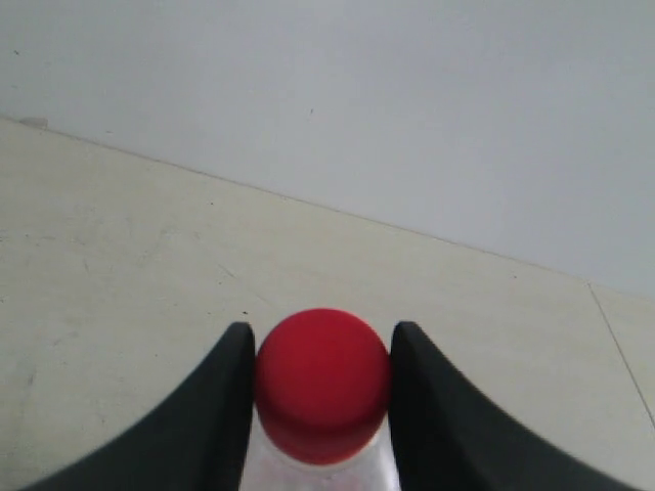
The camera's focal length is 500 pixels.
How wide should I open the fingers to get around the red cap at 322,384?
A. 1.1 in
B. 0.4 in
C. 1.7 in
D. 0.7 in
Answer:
A.
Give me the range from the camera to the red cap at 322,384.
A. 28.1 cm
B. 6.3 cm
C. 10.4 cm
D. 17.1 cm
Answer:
C.
